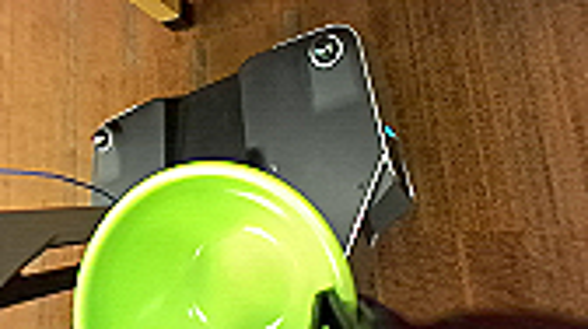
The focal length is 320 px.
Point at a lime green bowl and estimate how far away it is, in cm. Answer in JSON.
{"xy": [211, 253], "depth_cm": 17.9}
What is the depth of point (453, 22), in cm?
70.7
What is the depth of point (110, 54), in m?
1.138
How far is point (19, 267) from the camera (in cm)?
28.1
